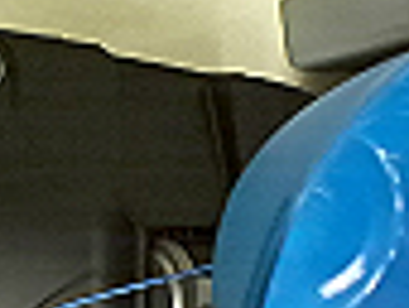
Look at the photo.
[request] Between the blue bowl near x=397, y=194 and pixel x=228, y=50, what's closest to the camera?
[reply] the blue bowl near x=397, y=194
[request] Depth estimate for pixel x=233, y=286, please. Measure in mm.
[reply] 151 millimeters
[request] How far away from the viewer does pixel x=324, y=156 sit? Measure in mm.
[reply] 133 millimeters
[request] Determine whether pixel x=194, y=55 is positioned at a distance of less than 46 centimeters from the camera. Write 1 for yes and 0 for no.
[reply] 0
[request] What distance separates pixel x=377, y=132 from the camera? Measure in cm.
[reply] 18.1 centimeters
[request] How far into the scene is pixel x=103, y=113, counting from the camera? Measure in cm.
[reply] 51.6 centimeters
